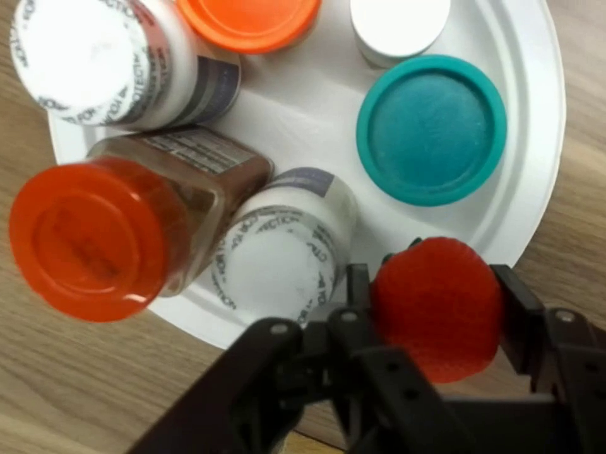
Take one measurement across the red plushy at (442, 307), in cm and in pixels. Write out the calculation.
Physical span ≈ 4.4 cm
Opposite edges: (389, 259), (494, 355)
Apparent span = √((494 - 389)² + (355 - 259)²) = 142 px
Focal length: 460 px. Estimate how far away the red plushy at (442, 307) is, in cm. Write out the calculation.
Depth = focal length × physical span / apparent span = 460 × 4.4 / 142 = 14.3 cm
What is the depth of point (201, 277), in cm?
22.8
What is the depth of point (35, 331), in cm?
25.6
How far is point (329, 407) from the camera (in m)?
0.258
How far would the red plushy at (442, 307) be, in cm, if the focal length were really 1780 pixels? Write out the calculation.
Depth = focal length × physical span / apparent span = 1780 × 4.4 / 142 = 55.2 cm
